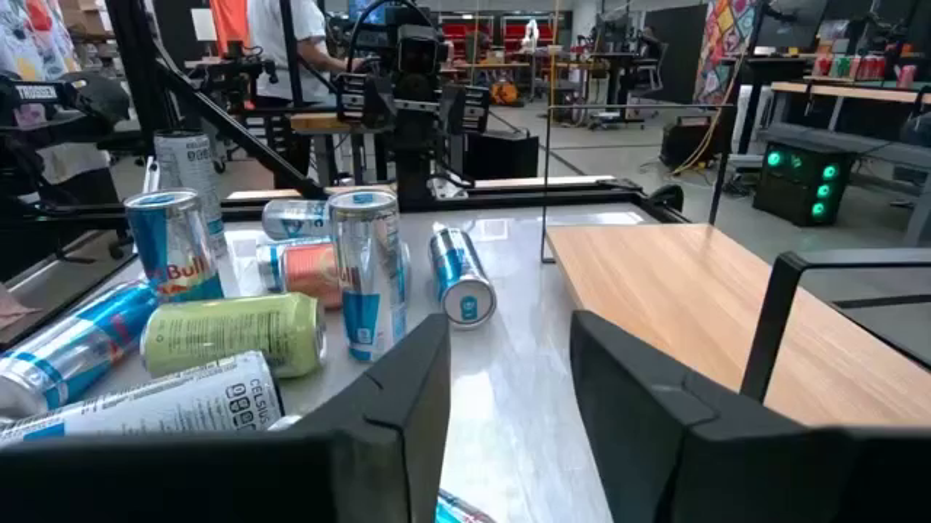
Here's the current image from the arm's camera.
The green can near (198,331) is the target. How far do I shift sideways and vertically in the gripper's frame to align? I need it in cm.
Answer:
19.9 cm to the left and 11.0 cm down.
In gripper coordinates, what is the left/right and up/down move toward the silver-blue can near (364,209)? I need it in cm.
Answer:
7.9 cm to the left and 2.7 cm down.
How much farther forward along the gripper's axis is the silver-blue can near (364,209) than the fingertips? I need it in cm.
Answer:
22.4 cm.
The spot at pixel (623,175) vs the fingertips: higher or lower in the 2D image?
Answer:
Higher.
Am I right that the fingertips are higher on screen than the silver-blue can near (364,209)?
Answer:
No.
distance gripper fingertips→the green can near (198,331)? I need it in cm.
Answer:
30.2 cm.
